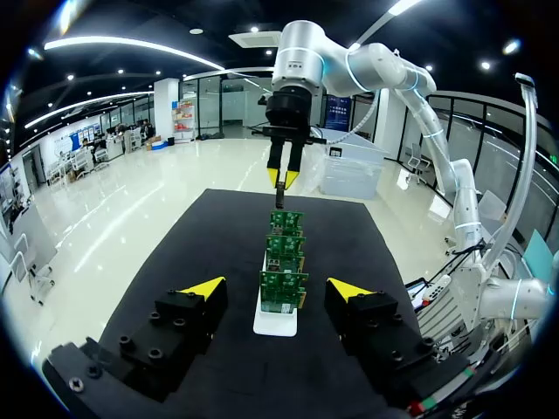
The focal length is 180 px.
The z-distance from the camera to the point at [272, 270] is 24.2 cm.
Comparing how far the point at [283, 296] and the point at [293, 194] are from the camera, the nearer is the point at [283, 296].
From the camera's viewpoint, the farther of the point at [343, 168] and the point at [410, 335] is the point at [343, 168].
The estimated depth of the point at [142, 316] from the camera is 25.6 cm.
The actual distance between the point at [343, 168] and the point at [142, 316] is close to 239.1 cm.
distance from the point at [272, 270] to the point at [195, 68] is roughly 632.8 cm
